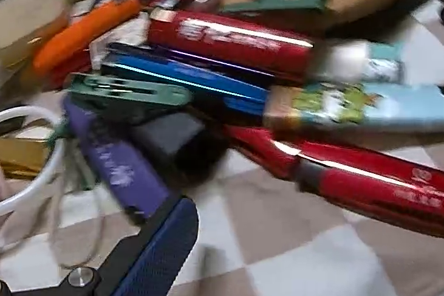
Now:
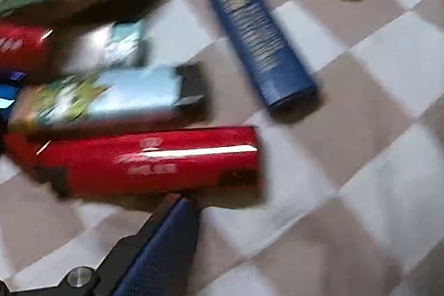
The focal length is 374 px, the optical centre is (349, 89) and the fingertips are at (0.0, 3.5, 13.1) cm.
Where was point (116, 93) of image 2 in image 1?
[390, 104]
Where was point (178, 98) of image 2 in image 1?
out of view
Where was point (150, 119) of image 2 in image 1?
[427, 130]
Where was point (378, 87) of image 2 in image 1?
out of view
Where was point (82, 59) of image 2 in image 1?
[336, 69]
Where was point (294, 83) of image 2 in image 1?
out of view
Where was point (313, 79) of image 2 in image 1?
out of view
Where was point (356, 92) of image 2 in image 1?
out of view
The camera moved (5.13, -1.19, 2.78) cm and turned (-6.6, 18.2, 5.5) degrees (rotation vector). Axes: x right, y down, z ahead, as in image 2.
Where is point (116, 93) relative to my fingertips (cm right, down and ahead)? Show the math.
In image 1: (390, 104)
Lens distortion: too large to triangulate
Depth by eye ≈ 11.2 cm
Right of the camera ≈ -8.1 cm
Down from the camera ≈ 0.2 cm
Offset = (right, down, depth) - fingertips = (-8.1, 0.2, 11.2) - (0.0, 3.5, 13.1) = (-8.1, -3.3, -1.9) cm
If I closed now, would that point be between the fingertips? no
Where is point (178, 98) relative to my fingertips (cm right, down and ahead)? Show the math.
In image 1: out of view, so can't triangulate
Depth by eye ≈ 11.7 cm
Right of the camera ≈ -5.8 cm
Down from the camera ≈ 0.3 cm
Offset = (right, down, depth) - fingertips = (-5.8, 0.3, 11.7) - (0.0, 3.5, 13.1) = (-5.8, -3.2, -1.4) cm
If I closed now, would that point be between the fingertips? no
